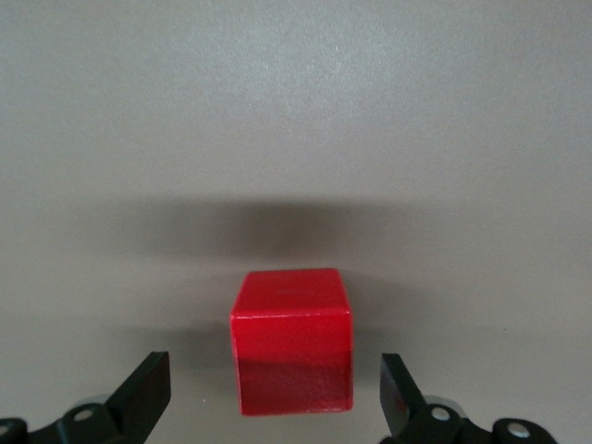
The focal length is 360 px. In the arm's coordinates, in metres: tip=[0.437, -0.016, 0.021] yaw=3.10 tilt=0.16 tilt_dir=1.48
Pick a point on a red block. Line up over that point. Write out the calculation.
Red block: pixel (290, 316)
Spot straight below the gripper: (276, 361)
Offset right in the image ~ 0.008 m
Offset up in the image ~ 0.033 m
Image right, in the arm's axes = (cos(yaw), sin(yaw)) = (cos(3.10), sin(3.10)) = (-0.999, 0.042)
Image up, in the arm's axes = (-sin(yaw), cos(yaw)) = (-0.042, -0.999)
Move = offset right * image right + offset up * image up = 0.008 * (-0.999, 0.042) + 0.033 * (-0.042, -0.999) = (-0.009, -0.033) m
Goal = tip + move = (0.437, -0.016) + (-0.009, -0.033) = (0.428, -0.049) m
Length of the move = sqrt((-0.009)**2 + (-0.033)**2) = 0.034 m
Lined up to begin with (within 0.02 m)? 0.034 >= 0.02, so no
